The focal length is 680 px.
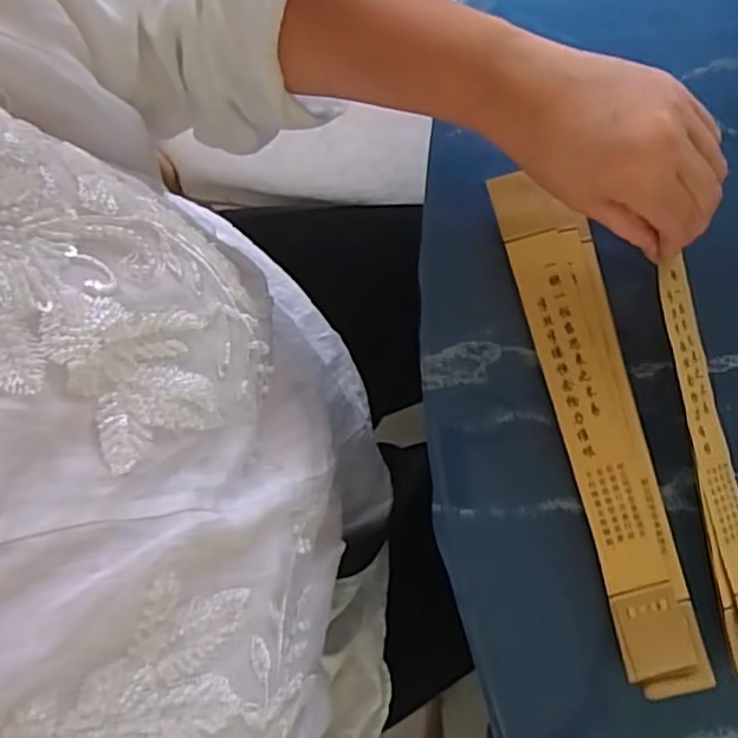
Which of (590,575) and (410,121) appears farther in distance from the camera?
(410,121)

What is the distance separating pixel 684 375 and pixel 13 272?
303 mm

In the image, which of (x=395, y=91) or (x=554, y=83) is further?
(x=395, y=91)

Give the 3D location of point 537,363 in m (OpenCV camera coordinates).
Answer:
(0.095, -0.004, 0.371)

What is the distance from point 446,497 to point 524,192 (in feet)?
0.56

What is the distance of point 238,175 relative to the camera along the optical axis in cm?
73.7

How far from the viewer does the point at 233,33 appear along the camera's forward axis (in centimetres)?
31.4

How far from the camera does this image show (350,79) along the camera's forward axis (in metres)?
0.33

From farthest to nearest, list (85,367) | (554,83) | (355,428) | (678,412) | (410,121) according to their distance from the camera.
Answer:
(410,121) → (355,428) → (678,412) → (554,83) → (85,367)

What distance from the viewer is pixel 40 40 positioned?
0.26m

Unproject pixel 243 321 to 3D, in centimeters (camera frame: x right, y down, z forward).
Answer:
(-5.7, -2.4, 32.2)

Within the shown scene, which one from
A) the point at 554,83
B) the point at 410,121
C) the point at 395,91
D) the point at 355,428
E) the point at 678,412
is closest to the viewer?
the point at 554,83

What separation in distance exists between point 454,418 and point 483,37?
0.20m

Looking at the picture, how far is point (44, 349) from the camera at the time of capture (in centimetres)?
23.5

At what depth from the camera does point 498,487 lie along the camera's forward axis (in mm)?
367

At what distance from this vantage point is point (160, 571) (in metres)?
0.25

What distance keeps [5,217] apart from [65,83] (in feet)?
0.24

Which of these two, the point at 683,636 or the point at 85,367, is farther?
the point at 683,636

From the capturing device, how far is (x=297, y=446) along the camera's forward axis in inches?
14.57

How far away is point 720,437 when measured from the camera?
1.141 feet

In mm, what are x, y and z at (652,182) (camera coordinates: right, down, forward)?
(123, -81, 278)

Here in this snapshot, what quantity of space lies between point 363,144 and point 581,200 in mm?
452

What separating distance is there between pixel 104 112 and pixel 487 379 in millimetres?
229
